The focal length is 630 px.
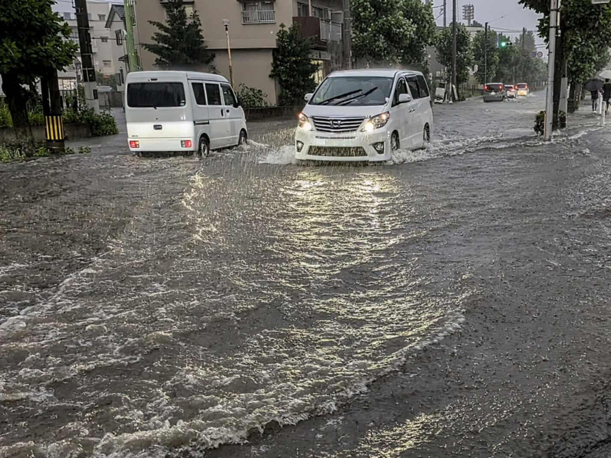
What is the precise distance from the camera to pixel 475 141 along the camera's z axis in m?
17.3

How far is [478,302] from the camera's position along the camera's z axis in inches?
193

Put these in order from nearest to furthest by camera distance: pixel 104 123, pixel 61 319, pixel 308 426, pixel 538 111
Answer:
pixel 308 426 < pixel 61 319 < pixel 104 123 < pixel 538 111

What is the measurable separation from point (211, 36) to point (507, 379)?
113 ft

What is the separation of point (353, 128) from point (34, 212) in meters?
5.94

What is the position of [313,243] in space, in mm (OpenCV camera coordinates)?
(88, 158, 6774)

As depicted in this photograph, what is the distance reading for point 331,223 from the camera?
767cm

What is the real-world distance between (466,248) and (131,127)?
33.1 ft

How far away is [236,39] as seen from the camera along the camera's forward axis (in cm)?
3501

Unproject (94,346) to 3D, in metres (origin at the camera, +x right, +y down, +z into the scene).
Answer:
(-1.42, 0.79, 4.19)

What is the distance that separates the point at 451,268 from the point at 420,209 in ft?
8.81

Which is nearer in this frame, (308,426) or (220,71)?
(308,426)

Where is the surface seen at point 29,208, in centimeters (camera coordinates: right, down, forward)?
(-405, -30, 918)

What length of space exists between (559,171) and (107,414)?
9985mm

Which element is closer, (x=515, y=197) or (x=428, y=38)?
(x=515, y=197)

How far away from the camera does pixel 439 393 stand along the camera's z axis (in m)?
3.53

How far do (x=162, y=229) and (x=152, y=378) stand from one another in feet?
13.2

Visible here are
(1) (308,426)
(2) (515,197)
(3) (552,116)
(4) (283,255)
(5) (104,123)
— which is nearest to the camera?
(1) (308,426)

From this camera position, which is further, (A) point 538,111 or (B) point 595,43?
(A) point 538,111

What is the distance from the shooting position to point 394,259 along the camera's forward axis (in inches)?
242

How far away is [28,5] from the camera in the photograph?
1428 centimetres

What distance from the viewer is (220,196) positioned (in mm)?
9625

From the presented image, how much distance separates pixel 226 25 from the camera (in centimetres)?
3263
